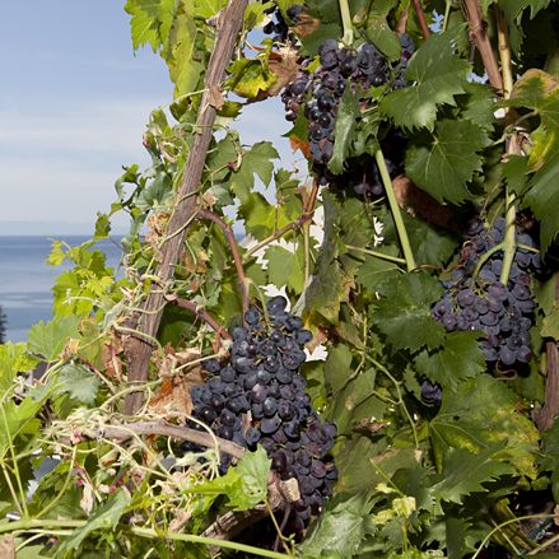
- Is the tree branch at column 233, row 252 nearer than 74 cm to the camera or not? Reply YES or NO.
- NO
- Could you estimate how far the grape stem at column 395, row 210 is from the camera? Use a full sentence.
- The grape stem at column 395, row 210 sits 138 cm from the camera.
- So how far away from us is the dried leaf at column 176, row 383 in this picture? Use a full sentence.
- From the viewpoint of this photo, the dried leaf at column 176, row 383 is 142 cm away.
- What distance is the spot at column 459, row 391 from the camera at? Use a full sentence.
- The z-distance from the camera to the spot at column 459, row 391 is 135 cm.
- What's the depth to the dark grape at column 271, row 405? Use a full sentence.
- The camera sees the dark grape at column 271, row 405 at a depth of 134 cm.
